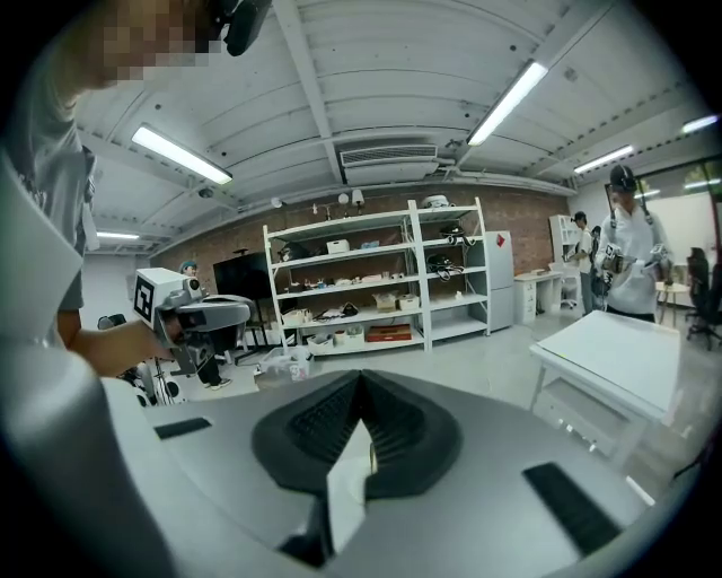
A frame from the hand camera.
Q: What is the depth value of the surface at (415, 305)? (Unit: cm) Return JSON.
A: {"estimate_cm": 206.7}
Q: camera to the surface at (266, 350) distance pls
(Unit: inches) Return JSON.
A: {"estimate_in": 104.8}
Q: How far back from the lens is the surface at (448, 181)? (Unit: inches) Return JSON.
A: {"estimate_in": 91.3}
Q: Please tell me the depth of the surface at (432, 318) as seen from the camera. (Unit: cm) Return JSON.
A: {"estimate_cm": 267.8}
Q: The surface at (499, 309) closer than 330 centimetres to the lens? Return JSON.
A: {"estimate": true}
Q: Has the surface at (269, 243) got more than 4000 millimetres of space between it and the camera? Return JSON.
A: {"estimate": false}
